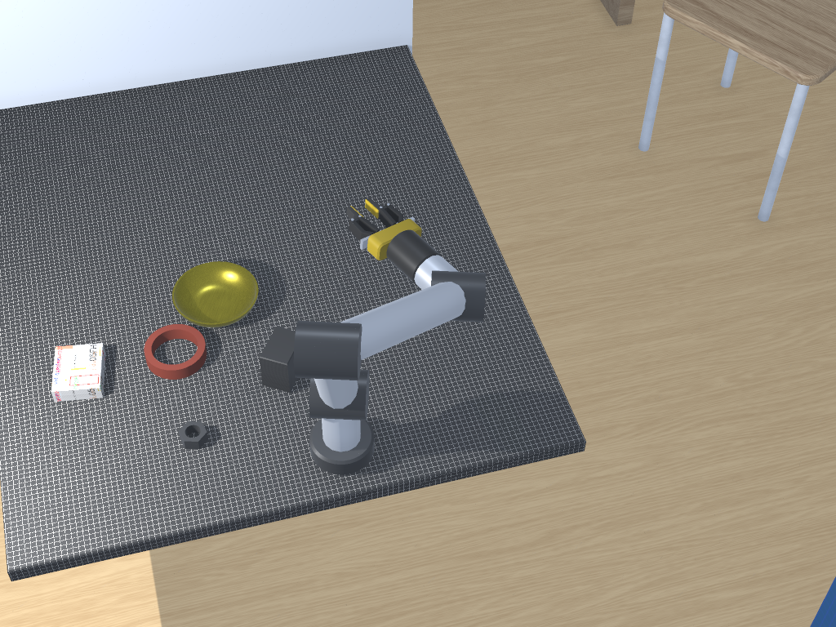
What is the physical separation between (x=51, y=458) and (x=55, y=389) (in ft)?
0.383

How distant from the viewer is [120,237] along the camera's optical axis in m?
2.295

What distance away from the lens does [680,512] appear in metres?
2.656

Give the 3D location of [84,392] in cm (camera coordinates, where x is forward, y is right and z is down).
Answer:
(203.7, -53.3, 12.6)

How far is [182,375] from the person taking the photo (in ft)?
6.814

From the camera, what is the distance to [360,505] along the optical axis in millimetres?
2655

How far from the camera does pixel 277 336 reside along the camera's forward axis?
6.722 ft

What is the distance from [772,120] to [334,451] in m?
2.043

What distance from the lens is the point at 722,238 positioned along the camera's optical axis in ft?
10.476

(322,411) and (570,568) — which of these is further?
(570,568)

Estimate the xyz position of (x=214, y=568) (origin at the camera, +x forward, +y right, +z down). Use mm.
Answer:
(2552, -407, 510)

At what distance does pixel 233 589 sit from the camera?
252.2cm

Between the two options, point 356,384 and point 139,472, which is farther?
point 139,472

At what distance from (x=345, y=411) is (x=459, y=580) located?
80.8cm

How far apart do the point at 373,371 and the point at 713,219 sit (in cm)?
144.5

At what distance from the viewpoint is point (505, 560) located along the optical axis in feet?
8.444

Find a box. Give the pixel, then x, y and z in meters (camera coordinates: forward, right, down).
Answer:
[78,372], at (2.053, -0.546, 0.095)
